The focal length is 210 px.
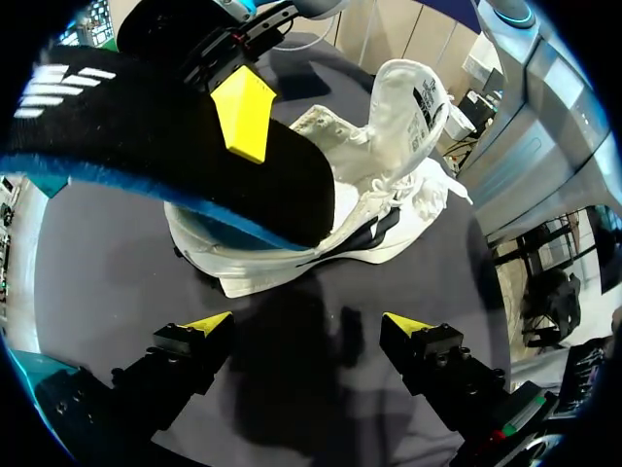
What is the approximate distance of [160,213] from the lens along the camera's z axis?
20.8 cm

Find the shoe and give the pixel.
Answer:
(389,195)

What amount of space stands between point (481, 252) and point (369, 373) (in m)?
0.242

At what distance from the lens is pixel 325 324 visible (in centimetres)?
18.5

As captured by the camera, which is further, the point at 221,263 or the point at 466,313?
the point at 466,313

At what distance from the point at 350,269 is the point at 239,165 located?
165 mm

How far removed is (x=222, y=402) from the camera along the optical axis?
143 millimetres

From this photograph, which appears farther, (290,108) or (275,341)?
(290,108)

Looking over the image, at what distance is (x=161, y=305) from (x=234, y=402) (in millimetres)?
127

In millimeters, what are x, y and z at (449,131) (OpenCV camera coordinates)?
(1484, -1123, 1588)

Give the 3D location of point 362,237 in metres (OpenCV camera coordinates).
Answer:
(0.041, 0.000, 0.157)

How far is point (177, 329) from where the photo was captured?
0.068m

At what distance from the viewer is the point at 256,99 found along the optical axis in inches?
2.63

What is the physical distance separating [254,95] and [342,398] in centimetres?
24.1

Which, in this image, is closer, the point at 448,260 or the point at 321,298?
the point at 321,298

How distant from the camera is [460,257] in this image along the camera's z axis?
22.6cm

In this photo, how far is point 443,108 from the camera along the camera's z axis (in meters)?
0.073

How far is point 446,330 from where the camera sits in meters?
0.065
